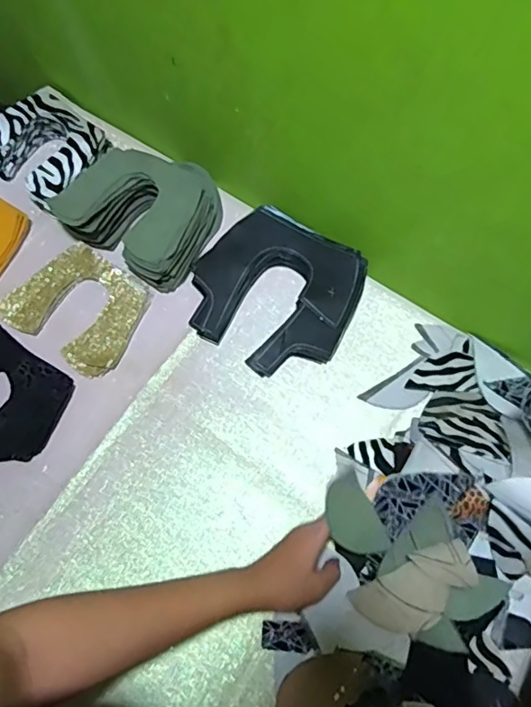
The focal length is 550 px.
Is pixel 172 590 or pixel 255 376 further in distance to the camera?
pixel 255 376

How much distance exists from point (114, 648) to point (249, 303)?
1.335ft

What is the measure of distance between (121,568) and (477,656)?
0.349 metres

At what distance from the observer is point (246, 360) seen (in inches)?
25.38

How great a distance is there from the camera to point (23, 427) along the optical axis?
1.985ft

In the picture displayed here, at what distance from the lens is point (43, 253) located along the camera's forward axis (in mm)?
746

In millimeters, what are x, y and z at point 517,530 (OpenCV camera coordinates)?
(237, 166, 522)

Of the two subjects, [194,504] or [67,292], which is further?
[67,292]

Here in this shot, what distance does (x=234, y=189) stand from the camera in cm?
72.5

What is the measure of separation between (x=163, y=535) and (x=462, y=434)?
13.21 inches

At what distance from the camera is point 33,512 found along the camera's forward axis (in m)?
0.597

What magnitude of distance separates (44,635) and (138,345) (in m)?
0.347

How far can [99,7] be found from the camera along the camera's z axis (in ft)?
2.057

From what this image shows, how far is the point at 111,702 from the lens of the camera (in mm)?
520

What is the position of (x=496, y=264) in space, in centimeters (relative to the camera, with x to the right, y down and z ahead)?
(23.6, -9.1, 56.7)

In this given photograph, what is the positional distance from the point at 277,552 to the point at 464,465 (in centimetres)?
21.5

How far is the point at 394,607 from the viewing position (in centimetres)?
50.8

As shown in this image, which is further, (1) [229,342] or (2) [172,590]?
(1) [229,342]

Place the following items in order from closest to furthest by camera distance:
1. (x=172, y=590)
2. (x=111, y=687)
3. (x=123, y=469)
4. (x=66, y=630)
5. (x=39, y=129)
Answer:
(x=66, y=630)
(x=172, y=590)
(x=111, y=687)
(x=123, y=469)
(x=39, y=129)

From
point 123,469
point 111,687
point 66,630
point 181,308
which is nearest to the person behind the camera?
point 66,630

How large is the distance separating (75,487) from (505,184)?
0.518m

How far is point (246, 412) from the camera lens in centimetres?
62.9

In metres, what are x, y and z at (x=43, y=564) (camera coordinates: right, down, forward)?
(-0.228, 0.216, 0.564)
